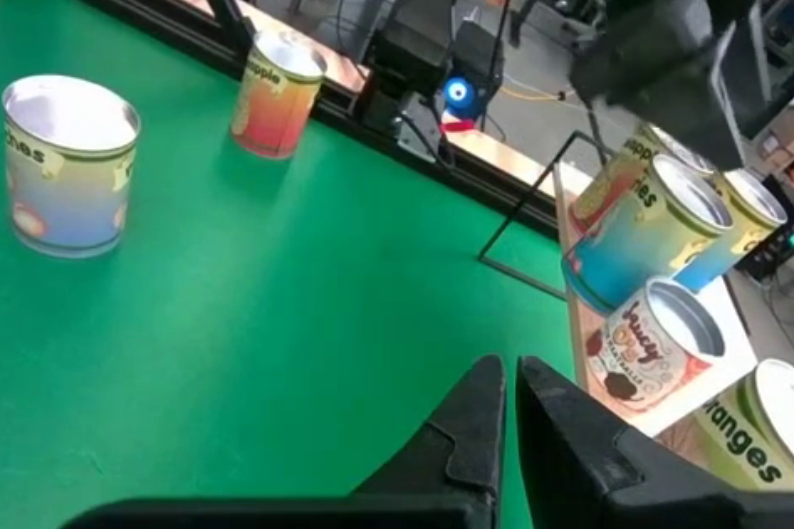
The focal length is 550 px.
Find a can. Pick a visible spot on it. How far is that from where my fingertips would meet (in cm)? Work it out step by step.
Where the fingertips would meet: at (516, 391), depth ~ 10.9 cm
Can: at (71, 120), depth ~ 32.8 cm
Forward = object depth - fingertip depth = 32.8 - 10.9 = 21.9 cm
Right of the fingertips ~ -24.8 cm
Down from the fingertips ~ -12.7 cm
Straight-line distance = sqrt(forward**2 + right**2 + down**2) = sqrt(21.9**2 + (-24.8)**2 + (-12.7)**2) = 35.4 cm
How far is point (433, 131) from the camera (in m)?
0.701
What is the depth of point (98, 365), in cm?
34.3
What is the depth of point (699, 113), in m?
0.258
